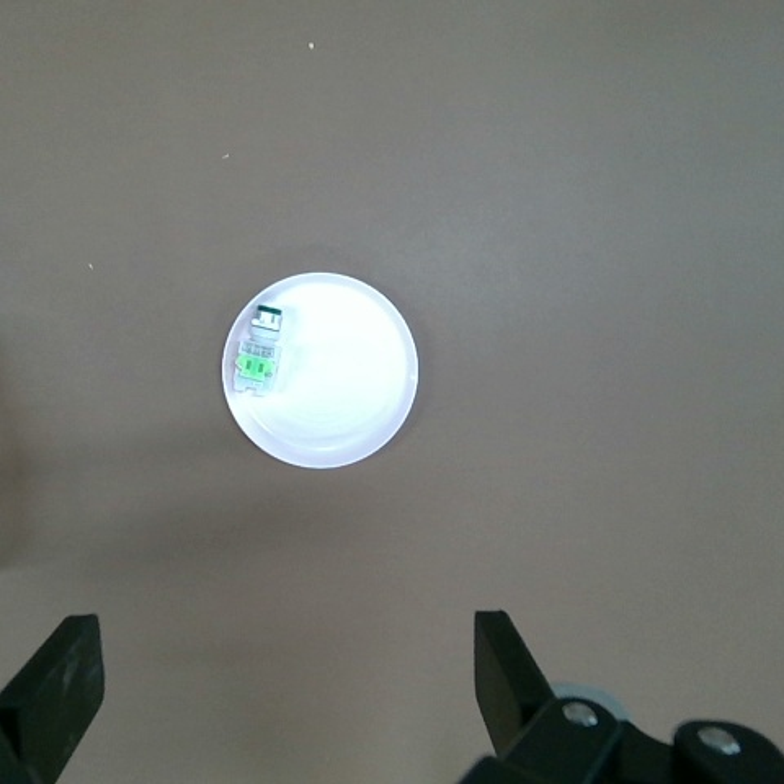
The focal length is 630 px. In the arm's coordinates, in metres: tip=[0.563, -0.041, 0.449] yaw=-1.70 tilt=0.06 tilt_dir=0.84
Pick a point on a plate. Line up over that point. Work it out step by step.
Plate: pixel (338, 400)
Going straight down, the gripper lands at: (338, 418)
Gap right in the image ≈ 0.001 m
Gap up in the image ≈ 0.017 m
Image right, in the arm's axes = (cos(yaw), sin(yaw)) = (cos(-1.70), sin(-1.70)) = (-0.129, -0.992)
Image up, in the arm's axes = (-sin(yaw), cos(yaw)) = (0.992, -0.129)
Move = gap right × image right + gap up × image up = 0.001 × (-0.129, -0.992) + 0.017 × (0.992, -0.129) = (0.017, -0.003) m
New position = tip + move = (0.563, -0.041) + (0.017, -0.003) = (0.580, -0.044) m
Length of the move = √(0.017² + (-0.003)²) = 0.017 m
Lined up before the move (within 0.02 m)? 0.017 < 0.02, so yes
